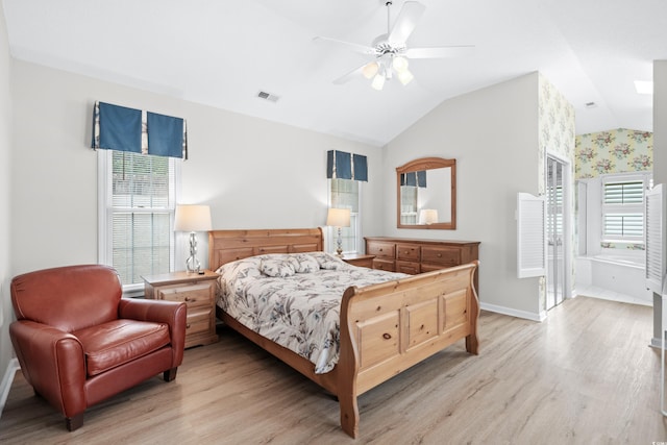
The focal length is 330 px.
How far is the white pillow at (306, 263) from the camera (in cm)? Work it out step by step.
Opposite edges: (290, 261), (317, 261)
Actual size ≈ 32.4 cm
Apparent size = 317 − 290 = 27 px
Depth = focal length × actual size ÷ apparent size = 330 × 32.4 ÷ 27 = 396.0 cm
